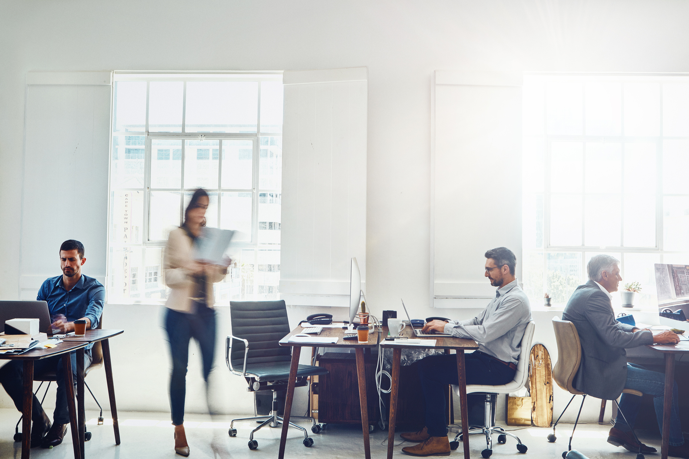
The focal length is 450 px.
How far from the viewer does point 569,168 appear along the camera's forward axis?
4.55 m

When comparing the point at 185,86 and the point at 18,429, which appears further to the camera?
the point at 185,86

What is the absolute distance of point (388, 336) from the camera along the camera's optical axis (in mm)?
3236

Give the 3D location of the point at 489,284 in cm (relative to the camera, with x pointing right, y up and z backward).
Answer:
(134, -51, -420)

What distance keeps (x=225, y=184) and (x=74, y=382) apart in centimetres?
215

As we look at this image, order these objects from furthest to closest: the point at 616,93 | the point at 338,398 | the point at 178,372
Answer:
the point at 616,93 → the point at 338,398 → the point at 178,372

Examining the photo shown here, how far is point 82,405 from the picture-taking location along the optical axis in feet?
10.3

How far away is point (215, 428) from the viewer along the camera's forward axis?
3.84 meters

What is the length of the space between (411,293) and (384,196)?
97cm

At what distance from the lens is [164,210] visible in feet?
15.0

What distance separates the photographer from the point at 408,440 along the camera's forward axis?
3516 mm

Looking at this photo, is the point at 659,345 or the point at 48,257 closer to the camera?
the point at 659,345

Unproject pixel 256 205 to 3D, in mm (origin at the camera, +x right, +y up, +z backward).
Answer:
(-884, 243, -4551)

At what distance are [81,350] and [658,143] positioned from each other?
5.36 metres

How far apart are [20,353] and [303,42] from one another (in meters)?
3.48

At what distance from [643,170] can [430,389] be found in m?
3.16

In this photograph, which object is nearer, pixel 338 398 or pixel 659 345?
pixel 659 345

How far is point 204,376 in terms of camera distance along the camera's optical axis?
3.16m

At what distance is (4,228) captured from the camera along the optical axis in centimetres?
450

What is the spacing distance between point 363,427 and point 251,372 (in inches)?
40.1

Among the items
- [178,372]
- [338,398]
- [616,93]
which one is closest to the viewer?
[178,372]

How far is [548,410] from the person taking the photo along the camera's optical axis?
3984 millimetres

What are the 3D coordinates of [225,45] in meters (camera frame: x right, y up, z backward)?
(-1.18, 1.83, -4.49)
